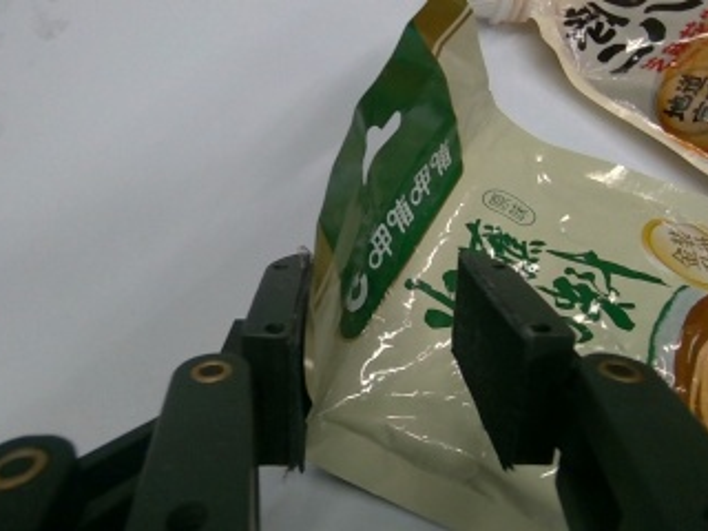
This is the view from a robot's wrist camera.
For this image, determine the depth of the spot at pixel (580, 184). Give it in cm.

16.2

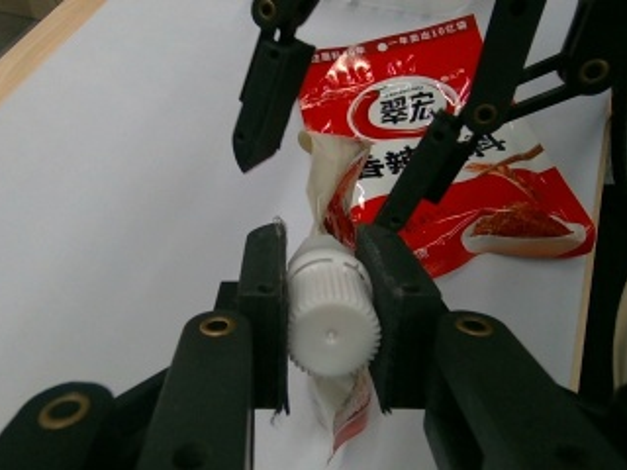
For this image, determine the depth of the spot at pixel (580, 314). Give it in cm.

25.8

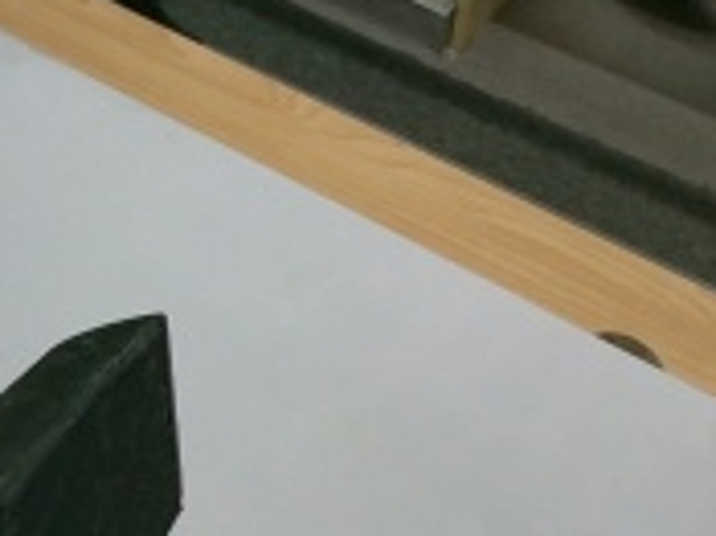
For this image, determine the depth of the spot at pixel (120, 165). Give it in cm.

48.9

